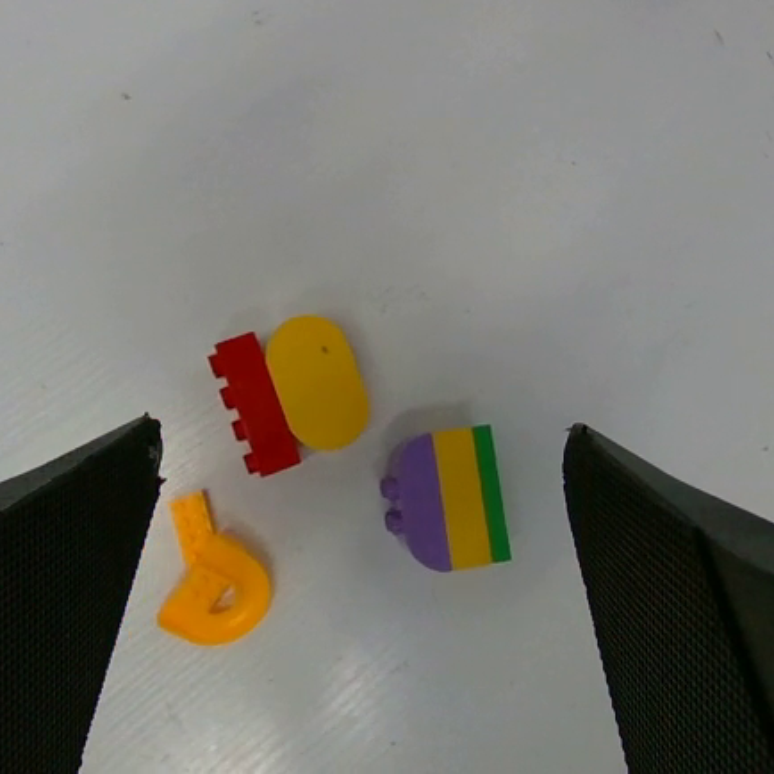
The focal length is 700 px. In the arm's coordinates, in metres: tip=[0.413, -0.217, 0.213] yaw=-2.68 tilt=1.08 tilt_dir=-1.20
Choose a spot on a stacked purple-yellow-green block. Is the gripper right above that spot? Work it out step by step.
Stacked purple-yellow-green block: at (446, 498)
Spot straight below the gripper: (309, 464)
Error right in the image ~ 0.062 m
Error up in the image ~ -0.015 m
Image right, in the arm's axes = (cos(yaw), sin(yaw)) = (cos(-2.68), sin(-2.68)) = (-0.895, -0.445)
Image up, in the arm's axes = (-sin(yaw), cos(yaw)) = (0.445, -0.895)
Move = error right * image right + error up * image up = 0.062 * (-0.895, -0.445) + (-0.015) * (0.445, -0.895) = (-0.062, -0.014) m
Goal = tip + move = (0.413, -0.217) + (-0.062, -0.014) = (0.351, -0.231) m
Length of the move = sqrt((-0.062)**2 + (-0.014)**2) = 0.064 m
Lined up (within 0.02 m)? 0.064 >= 0.02, so no
